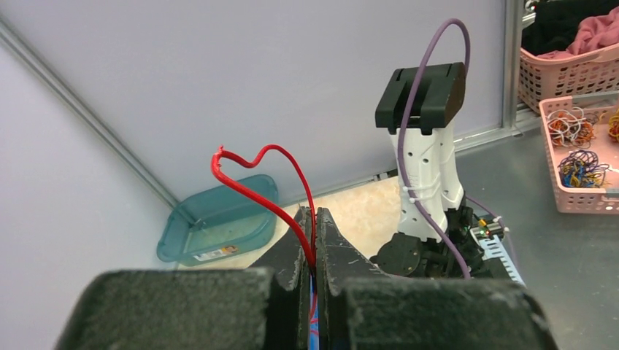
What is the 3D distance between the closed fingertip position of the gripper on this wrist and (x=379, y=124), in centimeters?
30.4

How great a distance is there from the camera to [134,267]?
82.8 centimetres

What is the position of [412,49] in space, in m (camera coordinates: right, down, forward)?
(0.227, -0.294, 0.732)

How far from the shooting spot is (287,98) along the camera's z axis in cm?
80.7

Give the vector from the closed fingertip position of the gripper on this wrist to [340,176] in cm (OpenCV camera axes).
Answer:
(8.0, -1.6, 82.9)

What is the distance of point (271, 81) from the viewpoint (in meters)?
0.78

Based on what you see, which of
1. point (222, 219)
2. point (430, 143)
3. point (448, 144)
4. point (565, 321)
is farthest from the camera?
point (222, 219)

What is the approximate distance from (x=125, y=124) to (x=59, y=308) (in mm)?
457

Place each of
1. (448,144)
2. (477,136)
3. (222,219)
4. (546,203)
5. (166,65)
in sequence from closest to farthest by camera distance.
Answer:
(448,144)
(546,203)
(166,65)
(477,136)
(222,219)

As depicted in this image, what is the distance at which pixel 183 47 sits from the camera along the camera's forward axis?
0.72 meters

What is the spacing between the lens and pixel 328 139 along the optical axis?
89.1cm

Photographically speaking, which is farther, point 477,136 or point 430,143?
point 477,136

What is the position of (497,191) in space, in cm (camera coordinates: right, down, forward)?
(42.4, 3.8, 72.6)

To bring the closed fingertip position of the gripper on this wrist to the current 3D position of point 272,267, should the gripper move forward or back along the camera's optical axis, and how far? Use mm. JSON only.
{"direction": "back", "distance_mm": 70}

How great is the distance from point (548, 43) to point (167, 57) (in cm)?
92.1

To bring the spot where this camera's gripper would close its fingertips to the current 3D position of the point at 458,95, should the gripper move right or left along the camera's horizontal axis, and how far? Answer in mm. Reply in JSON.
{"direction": "right", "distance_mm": 189}

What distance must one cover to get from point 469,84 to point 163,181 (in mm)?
914

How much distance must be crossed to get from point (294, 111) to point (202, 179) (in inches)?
14.86

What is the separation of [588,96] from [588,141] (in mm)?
101

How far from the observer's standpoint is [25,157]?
649 millimetres

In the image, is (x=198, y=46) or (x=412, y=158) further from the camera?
(x=198, y=46)

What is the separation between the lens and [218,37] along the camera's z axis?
0.70m

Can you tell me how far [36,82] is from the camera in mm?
716

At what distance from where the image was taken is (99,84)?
0.77 m

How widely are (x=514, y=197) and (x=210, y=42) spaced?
768 mm

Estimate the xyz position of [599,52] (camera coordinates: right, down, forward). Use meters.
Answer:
(0.621, -0.268, 0.679)

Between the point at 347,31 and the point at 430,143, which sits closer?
the point at 430,143
